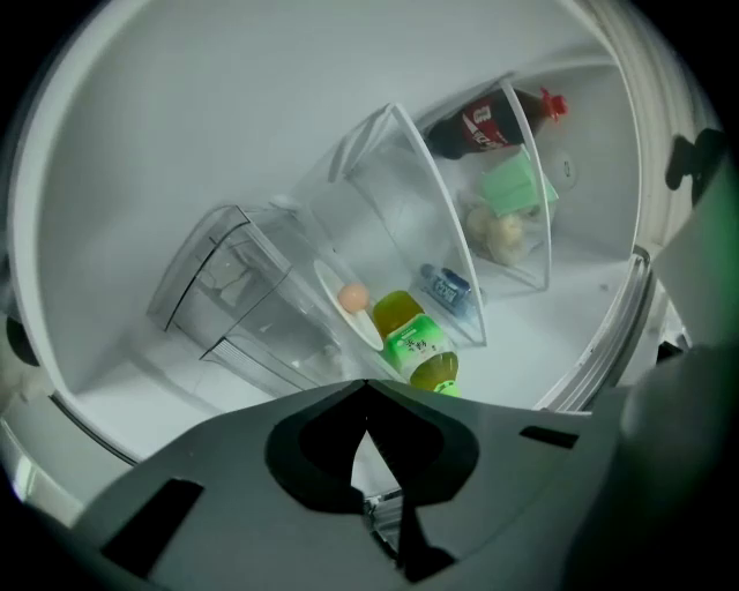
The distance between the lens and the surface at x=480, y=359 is 295 millimeters.
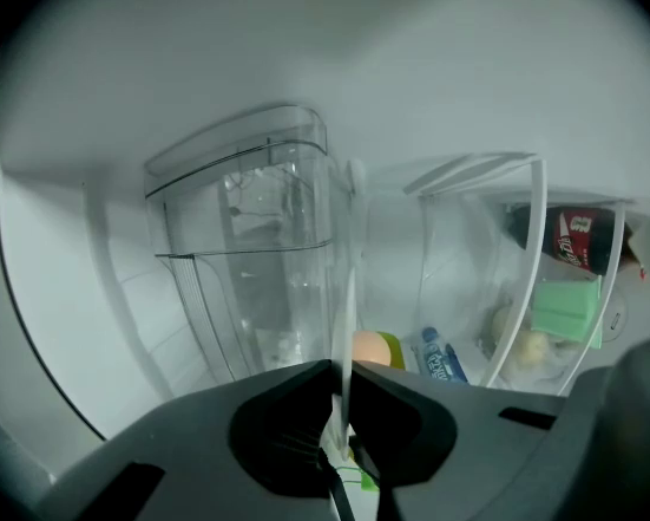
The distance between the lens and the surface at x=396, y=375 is 73 millimeters.
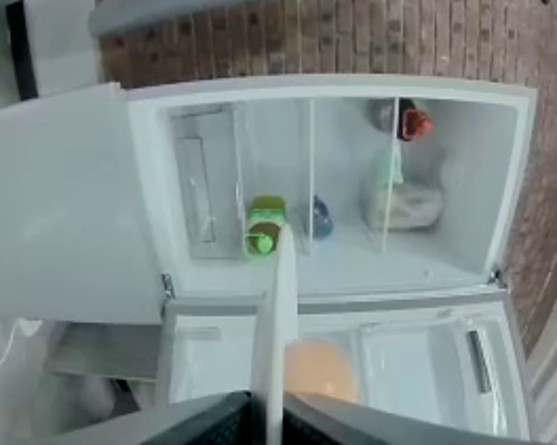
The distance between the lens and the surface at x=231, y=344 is 615 millimeters.
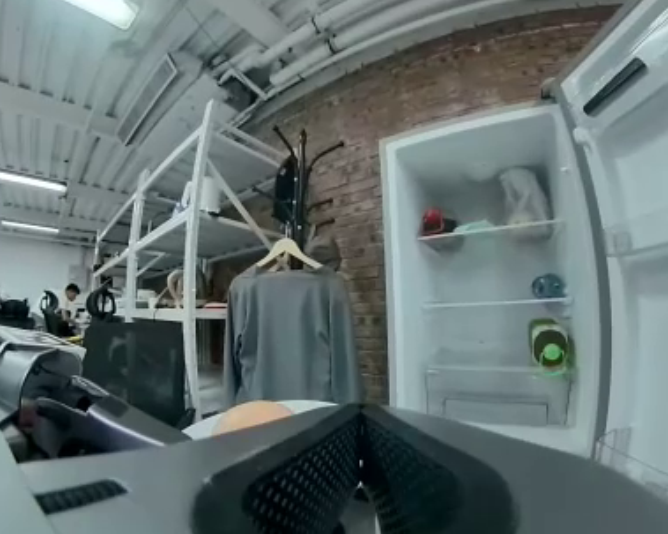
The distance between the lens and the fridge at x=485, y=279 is 864 millimeters.
